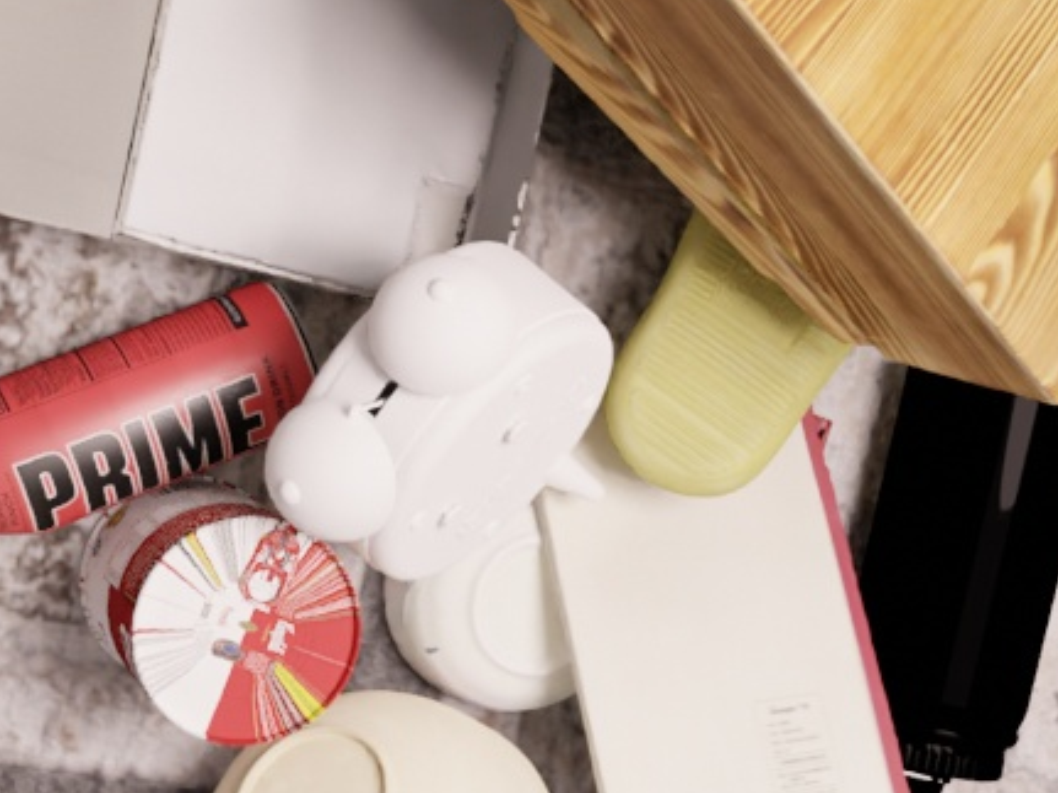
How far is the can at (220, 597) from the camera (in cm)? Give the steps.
Endpoints: (127, 501), (301, 725)
Physical span ≈ 11.0 cm
Span in pixels = √((301 − 127)² + (725 − 501)²) = 284 px
Focal length ≈ 2250 px
Depth = focal length × physical span / span in pixels = 2250 × 11.0 / 284 = 87.1 cm
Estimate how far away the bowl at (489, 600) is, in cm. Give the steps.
Endpoints: (500, 526), (548, 706)
Physical span ≈ 7.9 cm
Span in pixels = √((548 − 500)² + (706 − 526)²) = 186 px
Depth = focal length × physical span / span in pixels = 2250 × 7.9 / 186 = 95.6 cm
